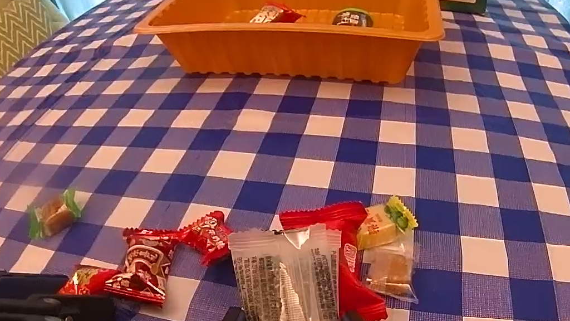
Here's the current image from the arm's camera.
Input: in this photo, which way does the red packet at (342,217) have to slide to end up at the red candy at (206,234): right or left?
Output: Left
Input: Does the red candy measure more than 1 centimetre in width? (yes/no)
Output: Yes
